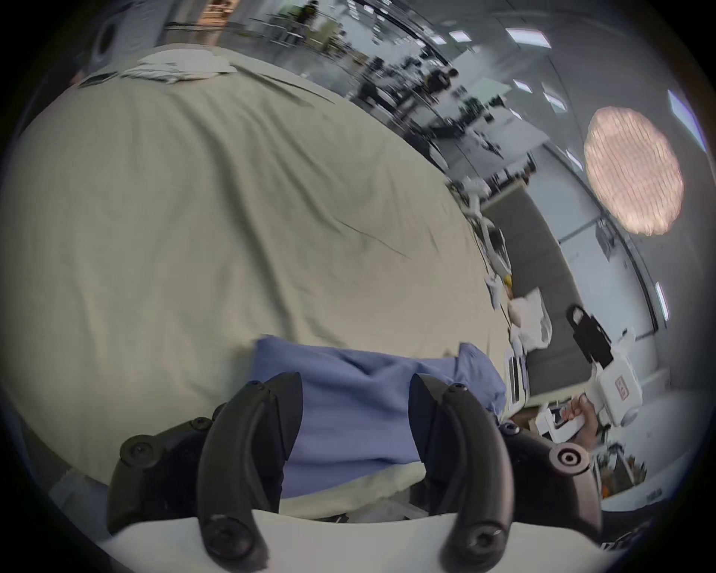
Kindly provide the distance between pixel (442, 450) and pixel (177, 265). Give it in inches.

They're about 9.1 inches apart.

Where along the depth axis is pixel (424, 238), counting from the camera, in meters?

Approximately 0.464 meters.

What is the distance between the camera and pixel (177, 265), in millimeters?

Maybe 147 millimeters.

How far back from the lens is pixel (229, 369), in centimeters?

The camera is 14.5 centimeters from pixel (229, 369).

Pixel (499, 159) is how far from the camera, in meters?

2.116 meters.

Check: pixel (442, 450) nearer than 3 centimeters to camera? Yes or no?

No.

